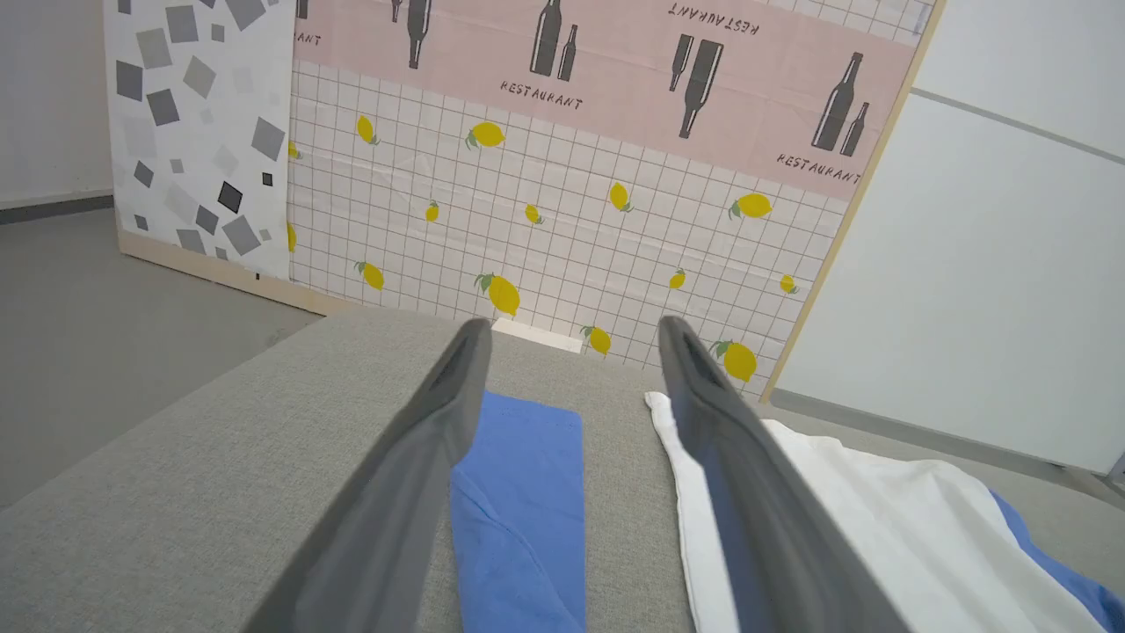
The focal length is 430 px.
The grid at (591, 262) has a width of 46.8 cm.
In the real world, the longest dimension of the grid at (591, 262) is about 124.9 cm.
